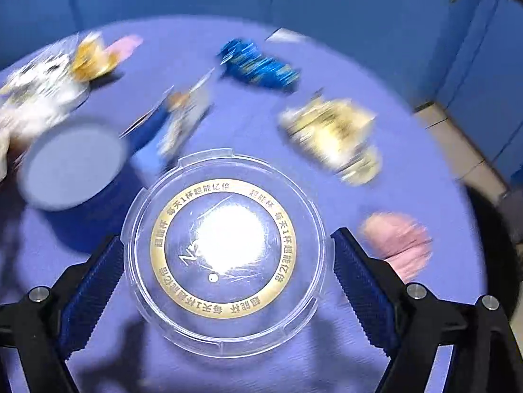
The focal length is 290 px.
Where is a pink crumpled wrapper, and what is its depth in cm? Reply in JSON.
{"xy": [398, 239], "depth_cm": 16.5}
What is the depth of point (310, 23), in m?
0.625
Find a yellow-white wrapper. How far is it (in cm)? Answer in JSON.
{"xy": [331, 130], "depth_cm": 22.7}
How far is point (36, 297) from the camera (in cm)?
6.3
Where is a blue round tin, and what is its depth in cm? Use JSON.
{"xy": [75, 174], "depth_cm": 15.1}
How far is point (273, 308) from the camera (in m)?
0.097
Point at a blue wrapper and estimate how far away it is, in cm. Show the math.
Pixel: (255, 68)
Edges: (219, 52), (299, 80)
Span in pixels = sqrt((299 - 219)^2 + (80 - 52)^2) = 85 px
Actual span: about 8.3 cm
Depth = focal length * actual span / span in pixels = 290 * 8.3 / 85 = 28.3 cm
